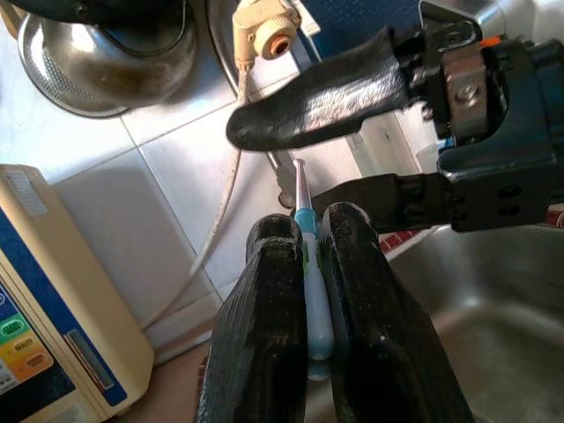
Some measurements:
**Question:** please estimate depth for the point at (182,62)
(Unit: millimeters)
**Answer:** about 450mm

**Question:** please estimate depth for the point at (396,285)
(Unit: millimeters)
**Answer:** about 65mm

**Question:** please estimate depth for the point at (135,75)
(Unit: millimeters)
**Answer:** about 420mm

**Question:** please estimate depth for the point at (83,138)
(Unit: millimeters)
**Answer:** about 479mm

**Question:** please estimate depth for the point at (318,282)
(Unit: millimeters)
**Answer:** about 78mm

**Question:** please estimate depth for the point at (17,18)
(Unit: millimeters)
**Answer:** about 454mm

